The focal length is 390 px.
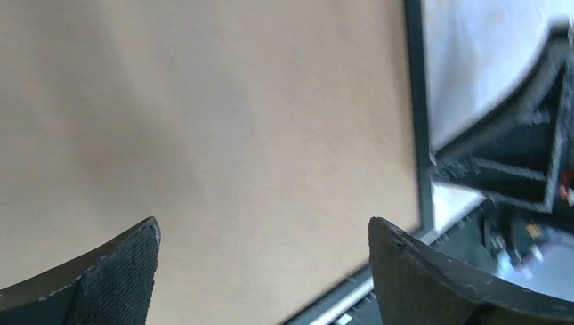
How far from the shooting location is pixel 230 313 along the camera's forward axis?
0.826 ft

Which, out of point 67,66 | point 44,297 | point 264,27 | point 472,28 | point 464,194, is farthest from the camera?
point 464,194

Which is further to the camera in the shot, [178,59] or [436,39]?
[436,39]

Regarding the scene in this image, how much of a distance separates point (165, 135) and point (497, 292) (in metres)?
0.163

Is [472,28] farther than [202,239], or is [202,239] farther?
[472,28]

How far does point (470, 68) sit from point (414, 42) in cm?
7.9

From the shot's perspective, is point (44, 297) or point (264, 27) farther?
point (264, 27)

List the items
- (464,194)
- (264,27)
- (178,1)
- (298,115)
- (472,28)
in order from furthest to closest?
(464,194)
(472,28)
(298,115)
(264,27)
(178,1)

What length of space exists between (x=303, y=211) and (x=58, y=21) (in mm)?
179

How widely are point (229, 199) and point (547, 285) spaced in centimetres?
56.1

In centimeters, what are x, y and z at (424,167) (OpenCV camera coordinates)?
(11.1, 0.5, 31.9)

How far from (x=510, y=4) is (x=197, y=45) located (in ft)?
0.931

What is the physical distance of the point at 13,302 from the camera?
6.6 centimetres

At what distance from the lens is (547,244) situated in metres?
0.516

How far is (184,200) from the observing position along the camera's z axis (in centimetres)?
21.2

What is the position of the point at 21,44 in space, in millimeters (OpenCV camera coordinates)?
(-109, -48, 152)

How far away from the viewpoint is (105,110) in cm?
17.7

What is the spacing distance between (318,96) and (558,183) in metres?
0.164

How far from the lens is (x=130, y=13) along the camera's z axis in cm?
17.3

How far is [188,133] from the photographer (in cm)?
20.3

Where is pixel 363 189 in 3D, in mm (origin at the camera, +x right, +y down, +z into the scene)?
(57, 20, 294)

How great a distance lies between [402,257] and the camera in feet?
0.368

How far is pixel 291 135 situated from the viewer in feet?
0.797
